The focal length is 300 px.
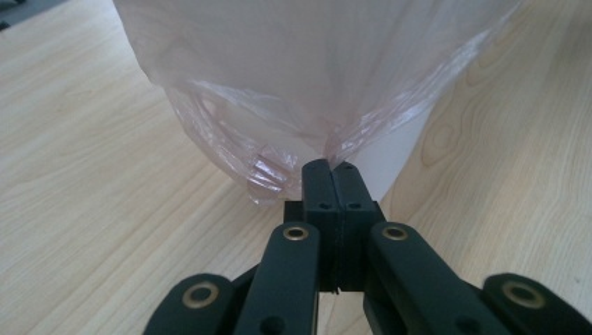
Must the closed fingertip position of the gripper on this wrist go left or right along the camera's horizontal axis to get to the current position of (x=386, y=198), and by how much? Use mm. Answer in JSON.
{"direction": "right", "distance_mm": 47}

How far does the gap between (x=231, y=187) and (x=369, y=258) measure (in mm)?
147

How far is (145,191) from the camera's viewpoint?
0.683 ft

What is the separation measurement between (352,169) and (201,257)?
0.115m

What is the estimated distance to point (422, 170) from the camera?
0.205m

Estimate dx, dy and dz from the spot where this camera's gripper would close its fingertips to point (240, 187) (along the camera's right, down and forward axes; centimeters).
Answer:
(-4.8, 0.8, 9.4)

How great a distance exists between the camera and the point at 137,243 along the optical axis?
0.187m

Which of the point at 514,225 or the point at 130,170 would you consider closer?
the point at 514,225

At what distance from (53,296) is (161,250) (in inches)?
2.43

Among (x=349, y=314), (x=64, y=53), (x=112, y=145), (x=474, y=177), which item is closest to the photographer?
(x=349, y=314)

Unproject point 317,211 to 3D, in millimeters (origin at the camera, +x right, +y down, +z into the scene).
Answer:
(6, 12, 79)

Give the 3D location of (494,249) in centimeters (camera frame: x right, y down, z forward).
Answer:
(11.4, 4.7, 17.2)

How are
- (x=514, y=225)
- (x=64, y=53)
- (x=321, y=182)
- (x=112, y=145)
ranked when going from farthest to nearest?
(x=64, y=53) → (x=112, y=145) → (x=514, y=225) → (x=321, y=182)

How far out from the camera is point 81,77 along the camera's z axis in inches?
11.30

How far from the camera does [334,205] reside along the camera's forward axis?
0.268 feet

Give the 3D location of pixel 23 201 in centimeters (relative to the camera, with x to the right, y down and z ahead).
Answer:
(-19.0, 2.4, 20.9)

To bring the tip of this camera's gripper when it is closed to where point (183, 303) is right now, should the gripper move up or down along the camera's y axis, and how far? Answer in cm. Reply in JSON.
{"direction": "down", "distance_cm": 1.8}

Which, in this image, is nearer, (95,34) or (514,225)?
(514,225)

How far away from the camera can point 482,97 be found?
24.4cm

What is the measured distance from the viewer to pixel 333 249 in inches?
3.18

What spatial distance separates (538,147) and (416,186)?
0.097 meters

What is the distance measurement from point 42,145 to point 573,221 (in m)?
0.375

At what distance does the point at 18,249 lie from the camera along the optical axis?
18.9 cm

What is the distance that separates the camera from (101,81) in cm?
28.2

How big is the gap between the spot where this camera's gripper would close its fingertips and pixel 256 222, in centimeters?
9.1

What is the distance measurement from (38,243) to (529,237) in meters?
0.300

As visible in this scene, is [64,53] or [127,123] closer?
[127,123]
